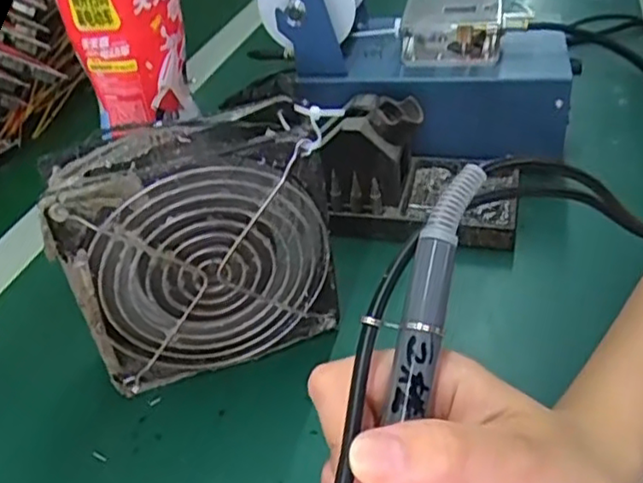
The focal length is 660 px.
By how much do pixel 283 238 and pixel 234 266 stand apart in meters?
0.026

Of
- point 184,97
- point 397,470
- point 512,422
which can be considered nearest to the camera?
point 397,470

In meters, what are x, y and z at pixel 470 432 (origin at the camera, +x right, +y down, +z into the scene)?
(0.043, 0.055, 0.192)

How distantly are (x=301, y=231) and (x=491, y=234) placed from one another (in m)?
0.137

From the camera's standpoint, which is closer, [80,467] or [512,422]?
[512,422]

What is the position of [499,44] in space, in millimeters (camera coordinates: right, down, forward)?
(121, -135, 455)

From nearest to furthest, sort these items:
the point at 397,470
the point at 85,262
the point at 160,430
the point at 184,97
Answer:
the point at 397,470 < the point at 85,262 < the point at 160,430 < the point at 184,97

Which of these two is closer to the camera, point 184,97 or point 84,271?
point 84,271

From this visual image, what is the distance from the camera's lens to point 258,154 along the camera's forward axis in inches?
11.34

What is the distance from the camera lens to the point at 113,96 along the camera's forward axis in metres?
0.373

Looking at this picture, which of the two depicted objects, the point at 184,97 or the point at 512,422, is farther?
the point at 184,97

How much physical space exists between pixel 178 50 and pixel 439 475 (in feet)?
0.924

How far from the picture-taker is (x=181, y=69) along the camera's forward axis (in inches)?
15.20

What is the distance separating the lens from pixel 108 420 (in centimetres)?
32.6

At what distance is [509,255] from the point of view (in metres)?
0.393

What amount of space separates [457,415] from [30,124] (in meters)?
0.521

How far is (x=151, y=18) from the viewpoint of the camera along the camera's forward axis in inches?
13.79

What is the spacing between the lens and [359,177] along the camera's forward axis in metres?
0.400

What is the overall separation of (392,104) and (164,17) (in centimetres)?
14.4

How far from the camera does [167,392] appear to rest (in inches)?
13.11

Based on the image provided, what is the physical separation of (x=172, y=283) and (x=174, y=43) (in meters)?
0.145

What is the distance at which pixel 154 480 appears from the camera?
296mm

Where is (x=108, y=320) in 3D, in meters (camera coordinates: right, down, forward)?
(-0.097, 0.036, 0.302)
